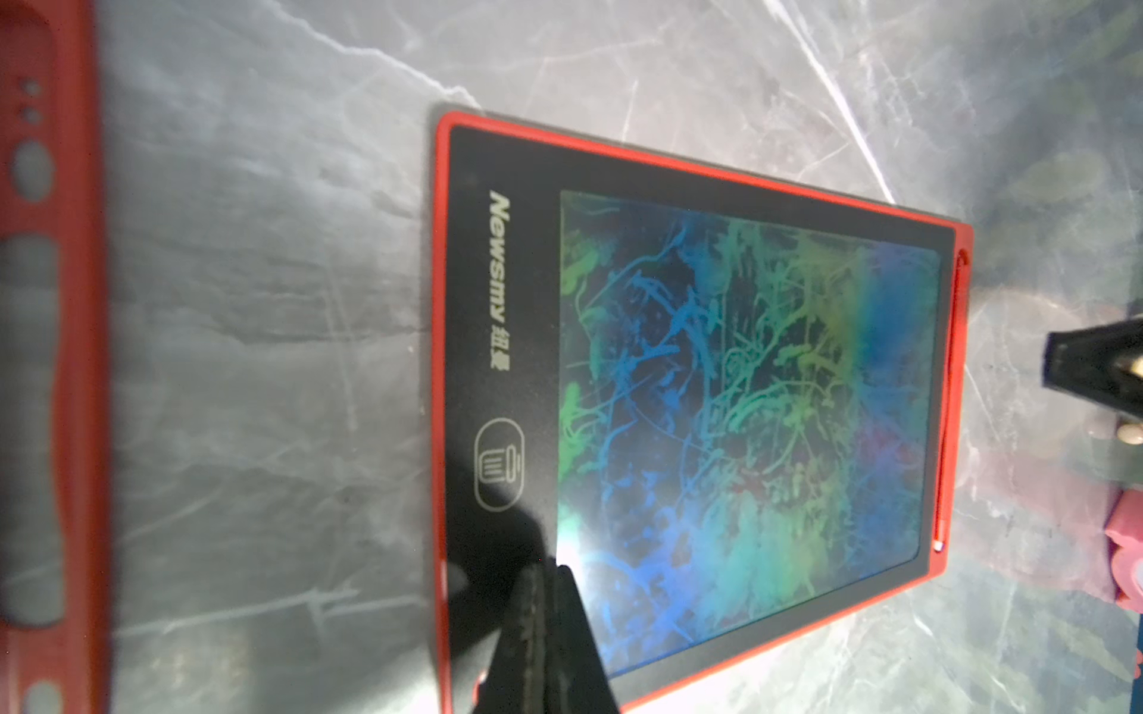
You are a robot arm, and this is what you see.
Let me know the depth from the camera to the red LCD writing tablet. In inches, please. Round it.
5
